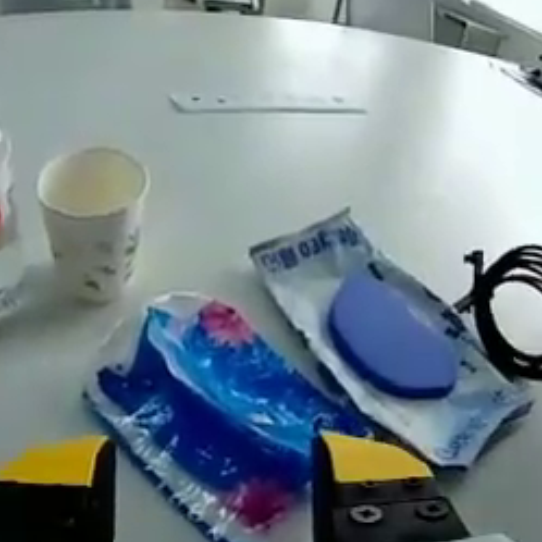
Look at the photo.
The white paper cup is roughly 0.05m across.
Between the white paper cup and the blue packet at <196, 397>, the one lying at greater depth is the white paper cup.
The longest visible dimension of the white paper cup is 0.10m.
